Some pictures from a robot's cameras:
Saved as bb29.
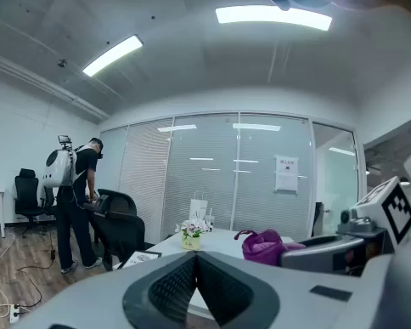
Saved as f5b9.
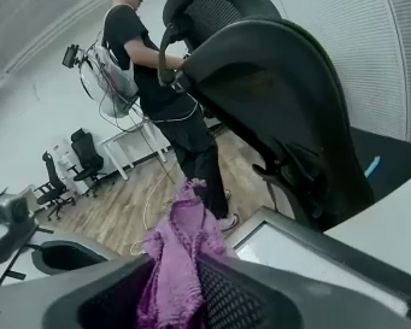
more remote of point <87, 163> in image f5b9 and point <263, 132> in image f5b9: point <87, 163> in image f5b9
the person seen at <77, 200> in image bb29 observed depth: 0.9 m
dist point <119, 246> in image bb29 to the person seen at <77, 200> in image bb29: 0.7 m
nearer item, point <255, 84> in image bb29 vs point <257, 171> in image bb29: point <257, 171> in image bb29
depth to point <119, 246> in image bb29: 0.7 m
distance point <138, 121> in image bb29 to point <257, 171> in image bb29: 2.5 m
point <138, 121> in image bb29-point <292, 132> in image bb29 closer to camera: point <292, 132> in image bb29
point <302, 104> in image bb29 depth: 1.9 m
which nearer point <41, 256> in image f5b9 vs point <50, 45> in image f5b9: point <41, 256> in image f5b9
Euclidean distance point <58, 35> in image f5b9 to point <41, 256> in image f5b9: 4.1 m
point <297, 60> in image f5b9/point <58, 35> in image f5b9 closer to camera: point <297, 60> in image f5b9
